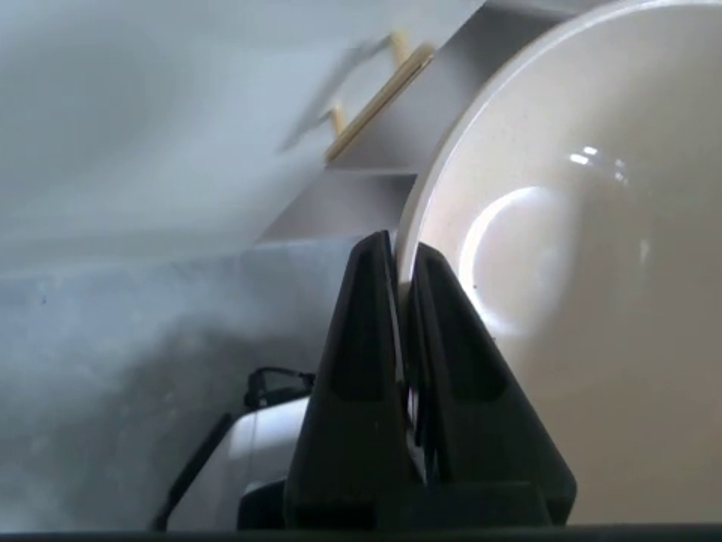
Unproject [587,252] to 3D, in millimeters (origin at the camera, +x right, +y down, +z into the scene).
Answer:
(77, -6, 166)

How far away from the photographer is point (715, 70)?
12.7 centimetres

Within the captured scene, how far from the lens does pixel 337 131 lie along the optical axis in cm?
38.0

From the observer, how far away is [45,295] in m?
0.746

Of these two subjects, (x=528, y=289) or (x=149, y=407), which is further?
(x=149, y=407)

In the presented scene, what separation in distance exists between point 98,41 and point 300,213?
62.7cm

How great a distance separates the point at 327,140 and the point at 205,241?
305mm

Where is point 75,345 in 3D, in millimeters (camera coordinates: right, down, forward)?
(-445, 116, 757)

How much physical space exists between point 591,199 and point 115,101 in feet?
0.815

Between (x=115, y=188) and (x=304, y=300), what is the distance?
21.99 inches

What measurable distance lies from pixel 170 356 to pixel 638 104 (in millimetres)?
813

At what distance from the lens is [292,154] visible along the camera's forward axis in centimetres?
42.0

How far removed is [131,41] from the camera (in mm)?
223

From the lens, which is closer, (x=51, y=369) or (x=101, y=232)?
(x=101, y=232)

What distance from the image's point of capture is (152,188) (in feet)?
1.358

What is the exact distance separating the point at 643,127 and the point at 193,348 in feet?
2.644

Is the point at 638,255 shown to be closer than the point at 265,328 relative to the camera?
Yes

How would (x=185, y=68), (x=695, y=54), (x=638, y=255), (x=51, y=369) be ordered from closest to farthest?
(x=695, y=54), (x=638, y=255), (x=185, y=68), (x=51, y=369)

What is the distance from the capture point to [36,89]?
241 millimetres

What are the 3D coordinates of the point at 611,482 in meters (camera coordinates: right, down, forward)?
(0.077, 0.065, 0.147)

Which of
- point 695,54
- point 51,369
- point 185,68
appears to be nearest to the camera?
point 695,54

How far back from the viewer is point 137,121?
298mm

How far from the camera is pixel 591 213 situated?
16.3 centimetres
